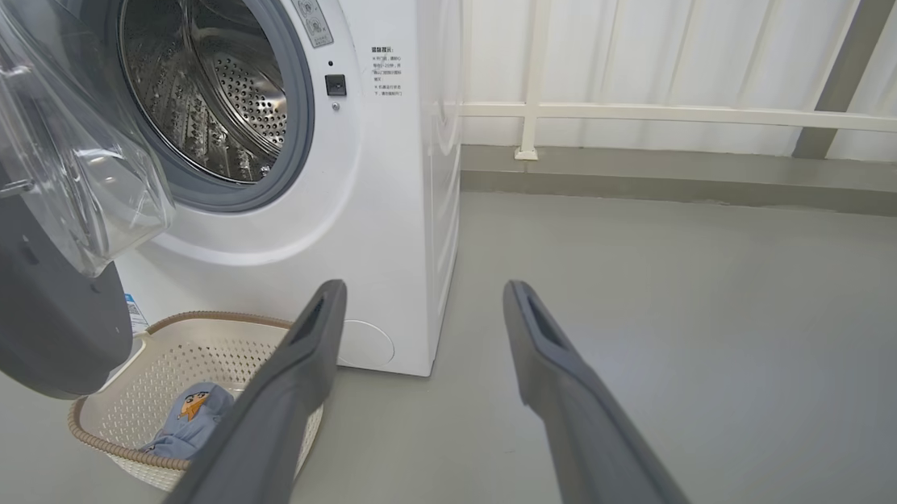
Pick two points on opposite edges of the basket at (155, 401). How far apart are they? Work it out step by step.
Physical size: about 23.0 cm
Edge pixels: (113, 459), (221, 312)
Size in the image = sqrt((221 - 113)^2 + (459 - 312)^2) = 182 px
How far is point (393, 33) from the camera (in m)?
0.369
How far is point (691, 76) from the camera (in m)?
1.079
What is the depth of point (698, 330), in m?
0.701
